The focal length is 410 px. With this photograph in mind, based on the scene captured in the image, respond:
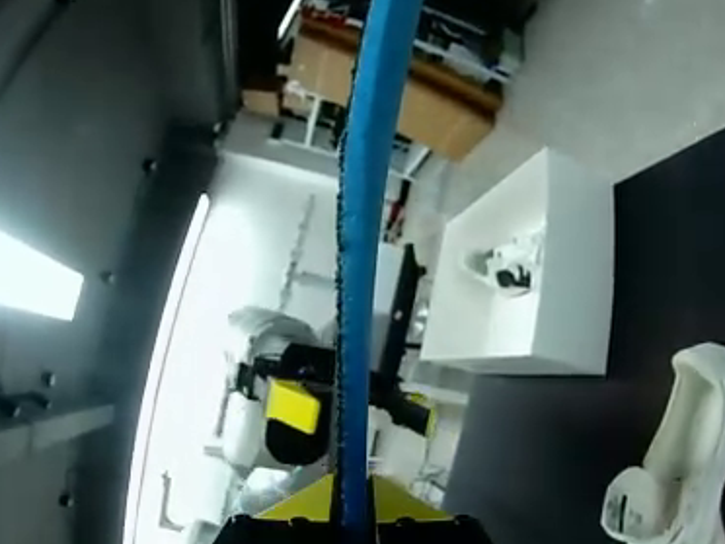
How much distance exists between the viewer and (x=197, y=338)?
4.500 meters

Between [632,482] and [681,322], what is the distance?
0.229 m

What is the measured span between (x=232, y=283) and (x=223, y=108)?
7.491 feet

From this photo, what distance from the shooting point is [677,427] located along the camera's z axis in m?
0.283

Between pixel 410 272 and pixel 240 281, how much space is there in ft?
10.900

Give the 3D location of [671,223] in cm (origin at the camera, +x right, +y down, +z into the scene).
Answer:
(40.6, -8.1, 43.3)

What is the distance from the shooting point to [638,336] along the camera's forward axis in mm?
447

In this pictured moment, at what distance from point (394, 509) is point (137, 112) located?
4.831m

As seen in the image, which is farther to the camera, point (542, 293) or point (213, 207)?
point (213, 207)

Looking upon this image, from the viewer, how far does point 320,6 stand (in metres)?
2.849

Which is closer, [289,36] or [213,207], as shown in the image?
[289,36]

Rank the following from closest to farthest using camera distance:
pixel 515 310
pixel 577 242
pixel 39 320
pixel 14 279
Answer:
pixel 577 242 < pixel 515 310 < pixel 14 279 < pixel 39 320

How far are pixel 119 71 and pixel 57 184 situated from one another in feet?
4.109

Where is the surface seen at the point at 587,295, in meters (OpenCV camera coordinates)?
(0.303, 0.023, 0.499)

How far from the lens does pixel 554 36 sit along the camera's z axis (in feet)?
7.810

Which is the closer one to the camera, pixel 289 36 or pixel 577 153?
pixel 577 153

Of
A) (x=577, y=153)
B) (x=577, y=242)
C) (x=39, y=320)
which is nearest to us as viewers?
(x=577, y=242)

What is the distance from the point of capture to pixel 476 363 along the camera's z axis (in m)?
0.657

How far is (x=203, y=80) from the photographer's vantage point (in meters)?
4.105

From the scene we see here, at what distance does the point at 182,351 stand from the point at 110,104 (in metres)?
2.885

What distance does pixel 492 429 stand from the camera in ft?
2.358

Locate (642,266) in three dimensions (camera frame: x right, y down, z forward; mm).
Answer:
(382, -22, 474)

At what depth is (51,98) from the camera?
2353mm
